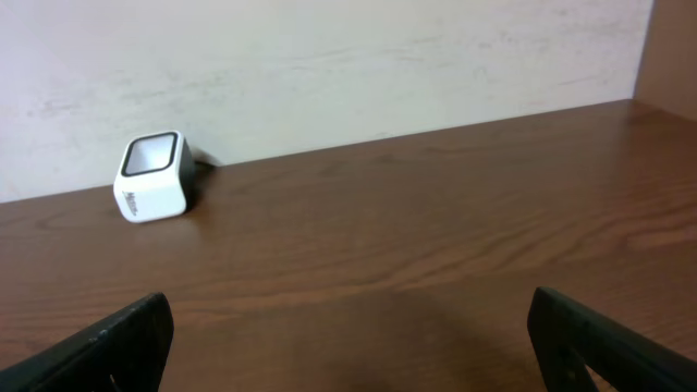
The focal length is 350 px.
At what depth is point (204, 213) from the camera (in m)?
0.495

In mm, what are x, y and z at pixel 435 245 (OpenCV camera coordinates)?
(95, 54, 374)

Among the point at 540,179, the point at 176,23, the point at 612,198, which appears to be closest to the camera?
the point at 612,198

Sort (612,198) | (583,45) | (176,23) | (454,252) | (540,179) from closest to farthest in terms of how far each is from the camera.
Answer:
(454,252)
(612,198)
(540,179)
(176,23)
(583,45)

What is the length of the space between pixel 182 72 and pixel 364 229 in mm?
377

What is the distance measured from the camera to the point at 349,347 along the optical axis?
0.927 feet

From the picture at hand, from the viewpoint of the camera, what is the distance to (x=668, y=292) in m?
0.287

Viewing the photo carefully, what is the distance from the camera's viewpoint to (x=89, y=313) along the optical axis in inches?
14.04

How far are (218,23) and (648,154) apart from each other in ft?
2.070

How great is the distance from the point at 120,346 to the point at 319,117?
1.819 ft

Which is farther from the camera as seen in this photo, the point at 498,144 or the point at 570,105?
the point at 570,105

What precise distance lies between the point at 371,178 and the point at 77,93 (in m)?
0.469

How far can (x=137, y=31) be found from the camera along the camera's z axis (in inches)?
19.90

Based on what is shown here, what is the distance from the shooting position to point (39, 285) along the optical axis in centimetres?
40.6

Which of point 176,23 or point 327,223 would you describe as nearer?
point 327,223

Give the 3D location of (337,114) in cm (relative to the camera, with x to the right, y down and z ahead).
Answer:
(-1.4, -13.6, 60.5)

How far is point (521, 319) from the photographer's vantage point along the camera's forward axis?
0.283m

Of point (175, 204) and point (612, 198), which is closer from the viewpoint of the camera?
point (612, 198)

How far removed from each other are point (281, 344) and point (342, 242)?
0.138 metres

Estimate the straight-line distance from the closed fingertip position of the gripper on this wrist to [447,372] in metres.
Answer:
0.199

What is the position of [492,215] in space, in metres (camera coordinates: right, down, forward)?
(0.170, 0.024, 0.405)

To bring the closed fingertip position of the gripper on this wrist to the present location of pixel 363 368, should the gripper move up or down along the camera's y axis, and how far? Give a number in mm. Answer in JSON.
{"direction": "down", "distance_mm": 96}

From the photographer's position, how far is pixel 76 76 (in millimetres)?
526

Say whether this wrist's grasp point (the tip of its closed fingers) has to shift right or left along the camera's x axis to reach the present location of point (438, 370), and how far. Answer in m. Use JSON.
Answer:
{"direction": "right", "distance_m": 0.068}

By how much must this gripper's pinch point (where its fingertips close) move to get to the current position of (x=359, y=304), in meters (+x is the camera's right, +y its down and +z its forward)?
(0.013, 0.065, 0.225)

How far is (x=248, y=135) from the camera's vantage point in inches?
23.81

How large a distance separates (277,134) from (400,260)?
13.70 inches
